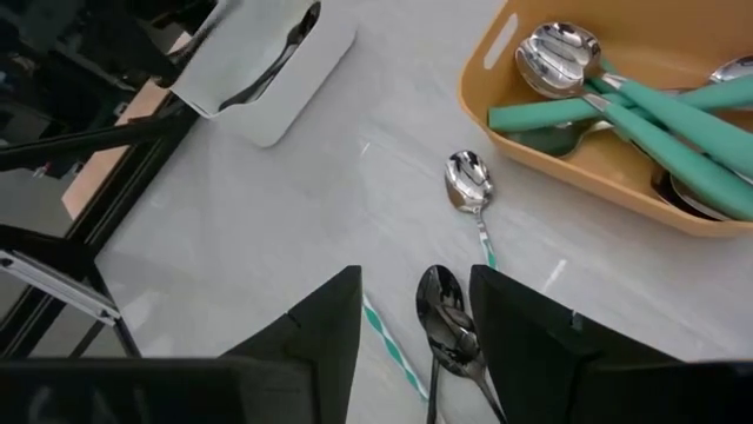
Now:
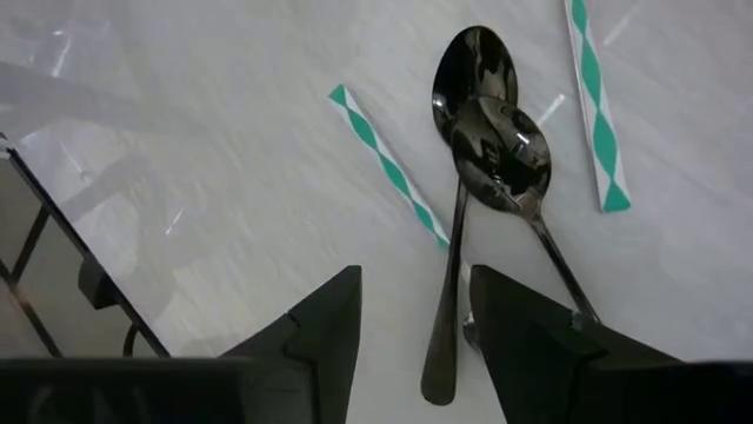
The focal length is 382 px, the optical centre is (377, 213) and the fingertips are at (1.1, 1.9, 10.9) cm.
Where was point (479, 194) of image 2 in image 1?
[444, 364]
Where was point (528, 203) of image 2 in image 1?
[475, 371]
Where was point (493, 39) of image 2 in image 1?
[447, 272]
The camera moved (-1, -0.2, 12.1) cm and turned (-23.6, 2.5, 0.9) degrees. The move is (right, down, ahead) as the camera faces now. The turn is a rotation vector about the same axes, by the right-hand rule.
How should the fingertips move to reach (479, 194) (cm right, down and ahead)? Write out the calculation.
In image 1: (444, 364)
Lens distortion: small
Without the rotation = (444, 364) rotated by (23.6, -2.5, -0.9) degrees = (424, 198)
Disparity in x = 424 - 479 = -55 px
Pixels from centre = 424 - 377 = 47 px
Depth = (focal length · move right - pixels from centre · move ahead) / disparity = (382 · (-1) - 47 · 12.1) / (-55) = (-382 - 568.7) / (-55) = -950.7 / (-55) = 17.3 cm
Right of the camera = (x - centre x) · depth / focal length = (479 - 377) · 17.3 / 382 = 4.6 cm
Down from the camera = (y - centre y) · depth / focal length = (194 - 213) · 17.3 / 382 = -0.9 cm
From the fingertips = (right, down, depth) - fingertips = (4.6, -0.9, 17.3) - (1.1, 1.9, 10.9) = (3.5, -2.8, 6.4) cm
If I closed now, would that point be between the fingertips? no
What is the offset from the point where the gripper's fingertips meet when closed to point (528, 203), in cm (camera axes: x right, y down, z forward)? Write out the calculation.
In image 1: (475, 371)
Lens distortion: small
Without the rotation = (475, 371) rotated by (23.6, -2.5, -0.9) degrees = (452, 204)
Disparity in x = 452 - 528 = -76 px
Pixels from centre = 452 - 377 = 75 px
Depth = (focal length · move right - pixels from centre · move ahead) / disparity = (382 · (-1) - 75 · 12.1) / (-76) = (-382 - 907.5) / (-76) = -1289.5 / (-76) = 17.0 cm
Right of the camera = (x - centre x) · depth / focal length = (528 - 377) · 17.0 / 382 = 6.7 cm
Down from the camera = (y - centre y) · depth / focal length = (203 - 213) · 17.0 / 382 = -0.4 cm
From the fingertips = (right, down, depth) - fingertips = (6.7, -0.4, 17.0) - (1.1, 1.9, 10.9) = (5.6, -2.3, 6.1) cm
If I closed now, would that point be between the fingertips? no
